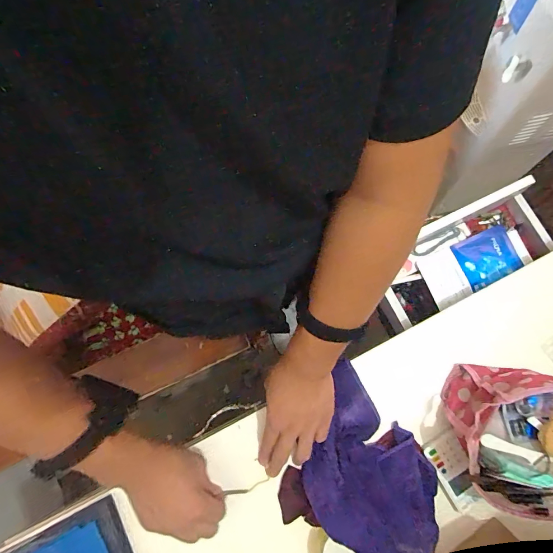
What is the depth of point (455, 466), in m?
0.458
